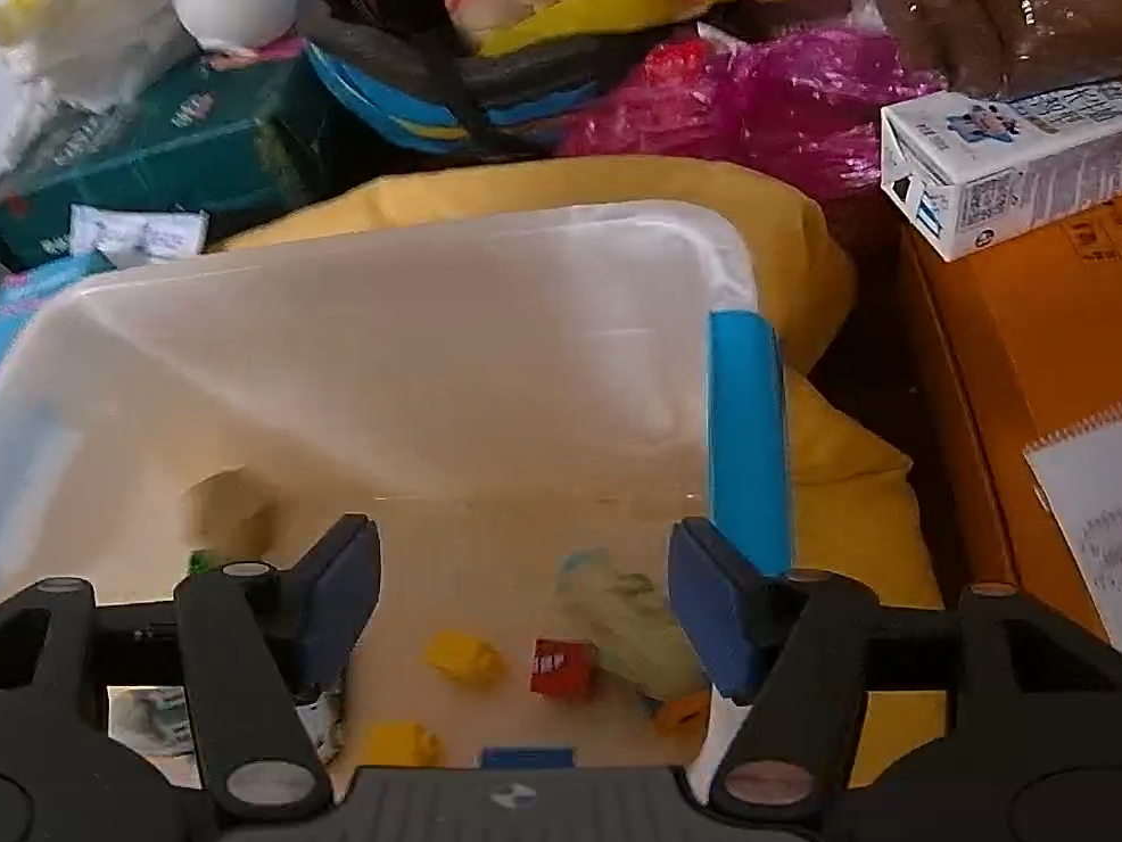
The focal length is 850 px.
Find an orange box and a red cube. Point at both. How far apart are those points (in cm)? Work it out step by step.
Orange box: pixel (1104, 393), depth ≈ 20.9 cm
Red cube: pixel (561, 668), depth ≈ 27.7 cm
Gap in the image plane ≈ 18.6 cm
Depth gap = 27.7 - 20.9 = 6.8 cm
Total distance = √(gap in the image plane² + depth gap²) = √(18.6² + 6.8²) = 19.8 cm
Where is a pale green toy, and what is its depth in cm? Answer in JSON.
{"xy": [626, 615], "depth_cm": 28.0}
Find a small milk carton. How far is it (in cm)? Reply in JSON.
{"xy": [1030, 165], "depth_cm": 23.5}
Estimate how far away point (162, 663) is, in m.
0.08
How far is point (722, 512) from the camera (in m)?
0.17
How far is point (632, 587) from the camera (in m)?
0.29
